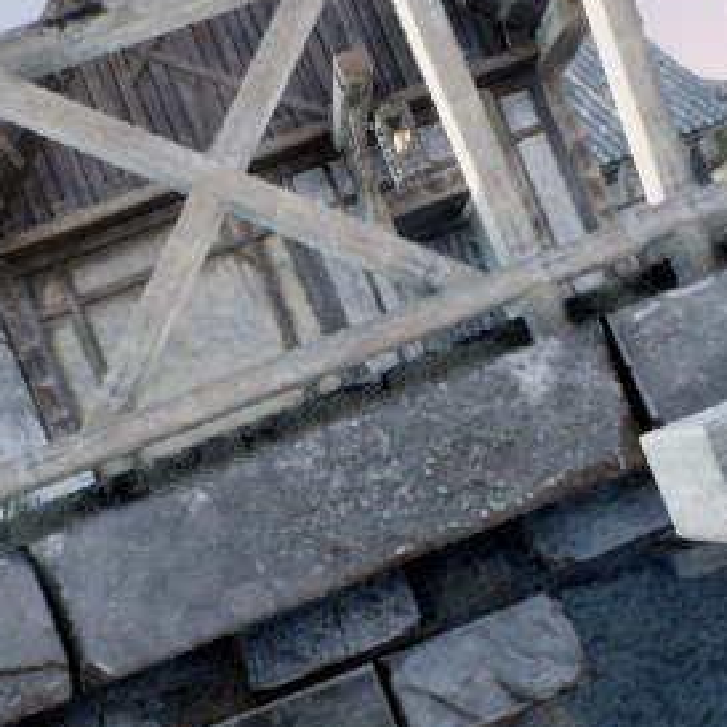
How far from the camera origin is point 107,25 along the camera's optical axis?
2.17 meters

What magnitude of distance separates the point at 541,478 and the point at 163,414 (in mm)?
904

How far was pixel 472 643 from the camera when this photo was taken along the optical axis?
81.1 inches

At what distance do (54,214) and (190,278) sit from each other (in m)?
6.49

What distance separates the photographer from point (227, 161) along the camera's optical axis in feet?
7.05

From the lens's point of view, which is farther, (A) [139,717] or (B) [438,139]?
(B) [438,139]

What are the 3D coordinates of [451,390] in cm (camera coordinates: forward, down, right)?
(200, 7, 21)

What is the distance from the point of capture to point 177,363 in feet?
26.7

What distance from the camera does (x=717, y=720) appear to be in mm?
1990

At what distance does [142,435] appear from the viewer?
201cm

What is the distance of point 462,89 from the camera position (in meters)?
2.20

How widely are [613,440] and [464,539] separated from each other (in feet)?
1.47

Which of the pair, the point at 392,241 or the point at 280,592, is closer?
the point at 280,592

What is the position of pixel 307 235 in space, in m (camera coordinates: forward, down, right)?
(2.14, -0.30, -0.14)

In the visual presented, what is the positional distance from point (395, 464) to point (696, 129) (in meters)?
13.2

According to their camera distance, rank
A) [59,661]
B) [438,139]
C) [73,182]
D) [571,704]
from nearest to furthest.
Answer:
1. [59,661]
2. [571,704]
3. [73,182]
4. [438,139]

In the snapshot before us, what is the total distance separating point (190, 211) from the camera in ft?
6.97

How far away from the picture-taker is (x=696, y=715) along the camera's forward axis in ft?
6.55

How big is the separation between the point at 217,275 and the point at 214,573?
6599 mm

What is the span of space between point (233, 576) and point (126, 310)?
665cm

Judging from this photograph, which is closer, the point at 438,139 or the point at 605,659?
the point at 605,659

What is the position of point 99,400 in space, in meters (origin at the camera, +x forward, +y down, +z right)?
(2.04, 0.10, -0.63)

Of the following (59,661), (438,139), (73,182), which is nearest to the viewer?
(59,661)
